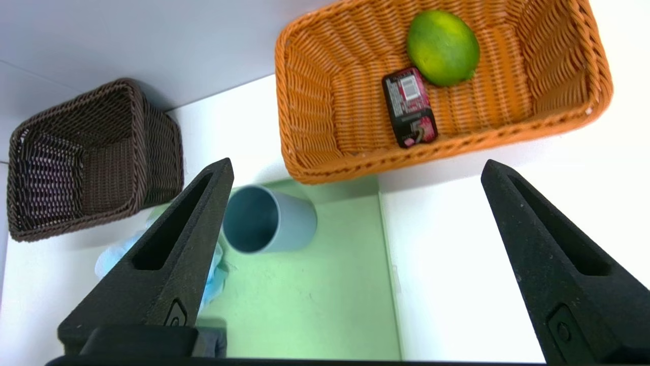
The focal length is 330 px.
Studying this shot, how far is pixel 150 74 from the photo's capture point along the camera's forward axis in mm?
458

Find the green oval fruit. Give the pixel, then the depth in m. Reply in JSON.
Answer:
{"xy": [443, 47], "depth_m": 0.327}

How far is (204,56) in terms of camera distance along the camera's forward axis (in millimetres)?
434

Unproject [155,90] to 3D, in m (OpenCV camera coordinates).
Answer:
(-0.263, -0.144, 0.499)

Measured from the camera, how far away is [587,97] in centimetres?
26.2

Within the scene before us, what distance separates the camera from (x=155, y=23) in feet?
1.205

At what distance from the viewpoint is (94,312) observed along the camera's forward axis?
0.199 feet

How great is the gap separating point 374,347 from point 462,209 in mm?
185

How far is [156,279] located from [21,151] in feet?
2.226

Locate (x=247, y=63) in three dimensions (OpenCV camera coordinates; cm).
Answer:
(-11.3, -17.0, 46.0)

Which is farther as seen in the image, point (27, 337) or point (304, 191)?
point (27, 337)

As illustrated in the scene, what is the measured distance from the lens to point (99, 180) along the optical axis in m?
0.588

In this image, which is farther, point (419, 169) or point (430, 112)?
point (419, 169)

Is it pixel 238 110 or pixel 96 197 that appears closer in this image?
pixel 238 110

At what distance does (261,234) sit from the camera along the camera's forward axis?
1.283 feet

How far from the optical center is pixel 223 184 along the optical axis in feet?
0.351

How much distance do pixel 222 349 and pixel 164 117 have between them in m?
0.352

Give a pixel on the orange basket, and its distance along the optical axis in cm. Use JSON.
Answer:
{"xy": [346, 96], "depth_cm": 42.6}

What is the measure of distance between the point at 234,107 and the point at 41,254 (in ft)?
1.652
